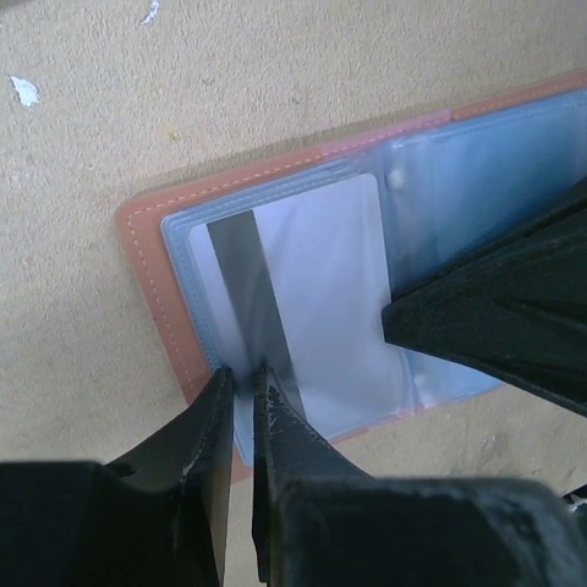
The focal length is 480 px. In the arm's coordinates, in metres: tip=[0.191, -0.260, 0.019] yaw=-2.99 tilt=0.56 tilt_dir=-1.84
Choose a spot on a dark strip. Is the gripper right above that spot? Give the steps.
Dark strip: pixel (235, 239)
Spot straight below the gripper: (241, 365)
Error right in the picture ≈ -0.001 m
Error up in the picture ≈ 0.044 m
Picture right, in the arm's axes = (cos(yaw), sin(yaw)) = (cos(-2.99), sin(-2.99)) = (-0.989, -0.151)
Picture up, in the arm's axes = (-sin(yaw), cos(yaw)) = (0.151, -0.989)
Move = error right × picture right + error up × picture up = -0.001 × (-0.989, -0.151) + 0.044 × (0.151, -0.989) = (0.008, -0.043) m
New position = tip + move = (0.191, -0.260) + (0.008, -0.043) = (0.199, -0.303) m
Distance to move = √(0.008² + (-0.043)²) = 0.044 m
Lined up (within 0.02 m)? 0.044 ≥ 0.02, so no
